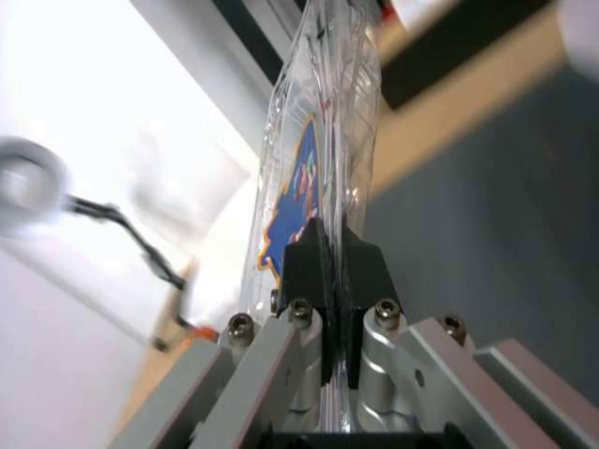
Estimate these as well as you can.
Identify whichever of the spot at (156,193) and the spot at (543,254) lies farther from the camera.
Options: the spot at (543,254) | the spot at (156,193)
the spot at (156,193)
Where along the depth axis is the spot at (156,119), counting from the camera?
Options: 1.201 metres | 0.690 metres | 3.639 metres | 2.091 metres
0.690 metres
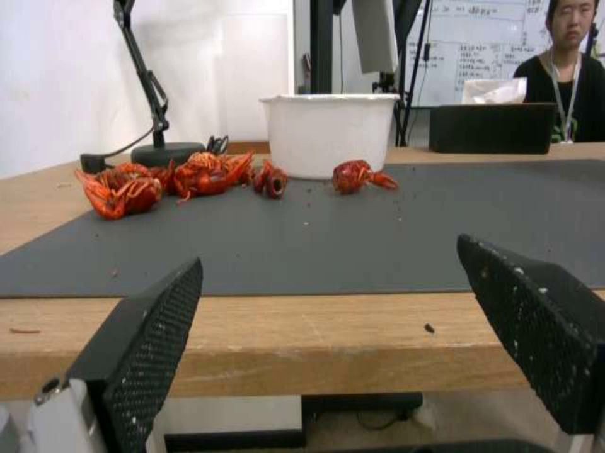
Identify whichever of the spot at (153,351) and the spot at (213,251) lies farther from the camera.
Options: the spot at (153,351) | the spot at (213,251)
the spot at (213,251)
Where along the depth axis is the spot at (104,341), counting from the camera?
Options: 0.076 metres | 0.161 metres
0.076 metres
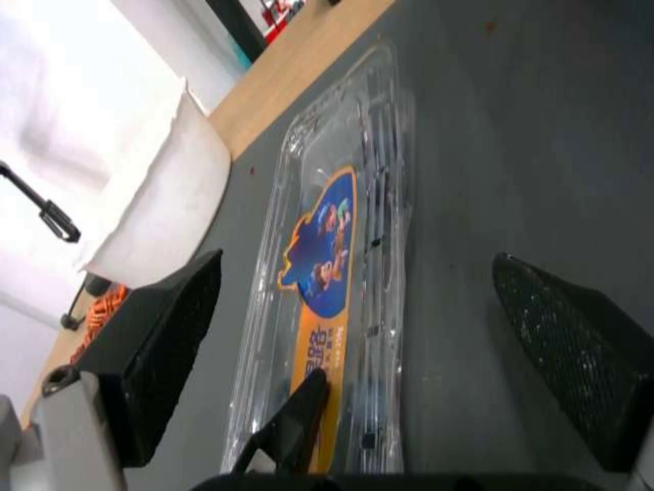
Identify whichever of the spot at (157,348) and the spot at (488,406) lies farther from the camera.
Options: the spot at (157,348) | the spot at (488,406)
the spot at (488,406)
Where along the depth axis is the spot at (621,65), counting from the camera?
Options: 0.508 metres | 0.148 metres | 0.941 metres | 0.275 metres
0.148 metres
